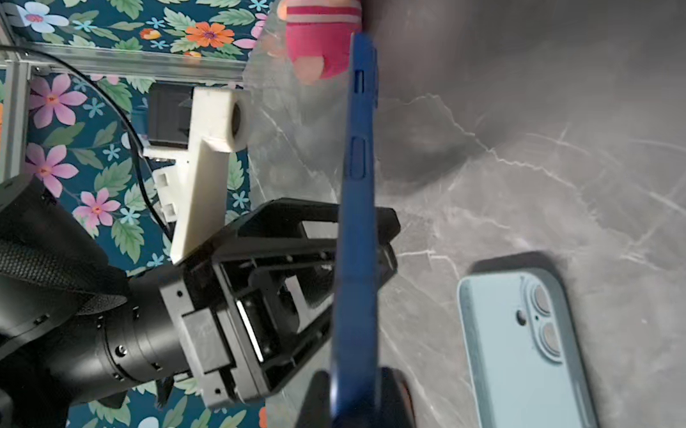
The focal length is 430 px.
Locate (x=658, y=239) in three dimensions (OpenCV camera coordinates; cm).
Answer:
(12.8, 0.8, 17.5)

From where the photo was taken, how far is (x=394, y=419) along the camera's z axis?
82 mm

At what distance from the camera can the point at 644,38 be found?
168mm

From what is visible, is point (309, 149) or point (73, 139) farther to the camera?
point (73, 139)

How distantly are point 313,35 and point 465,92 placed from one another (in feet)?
0.466

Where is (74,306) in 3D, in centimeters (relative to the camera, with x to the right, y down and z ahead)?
(-13.4, 4.1, 22.7)

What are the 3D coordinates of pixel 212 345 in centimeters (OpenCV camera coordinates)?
(-5.6, 5.2, 20.0)

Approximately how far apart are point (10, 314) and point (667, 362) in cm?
28.8

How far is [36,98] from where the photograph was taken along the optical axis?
29.70 inches

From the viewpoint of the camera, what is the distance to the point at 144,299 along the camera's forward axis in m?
0.234

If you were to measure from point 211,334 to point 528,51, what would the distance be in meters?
0.205

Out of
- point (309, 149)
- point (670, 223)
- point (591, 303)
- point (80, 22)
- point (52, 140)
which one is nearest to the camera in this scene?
point (670, 223)

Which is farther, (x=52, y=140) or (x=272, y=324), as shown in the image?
(x=52, y=140)

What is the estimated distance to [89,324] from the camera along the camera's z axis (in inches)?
9.43

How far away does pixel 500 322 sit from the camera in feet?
0.853

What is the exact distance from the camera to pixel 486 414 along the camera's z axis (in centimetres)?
27.5

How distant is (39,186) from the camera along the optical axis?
0.714ft

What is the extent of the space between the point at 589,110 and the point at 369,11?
231 millimetres

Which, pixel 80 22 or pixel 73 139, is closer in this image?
pixel 80 22

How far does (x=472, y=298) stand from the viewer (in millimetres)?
280

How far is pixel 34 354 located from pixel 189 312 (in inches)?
4.35

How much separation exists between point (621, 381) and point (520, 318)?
5.6 cm

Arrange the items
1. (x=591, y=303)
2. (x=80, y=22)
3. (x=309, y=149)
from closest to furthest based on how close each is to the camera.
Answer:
1. (x=591, y=303)
2. (x=309, y=149)
3. (x=80, y=22)
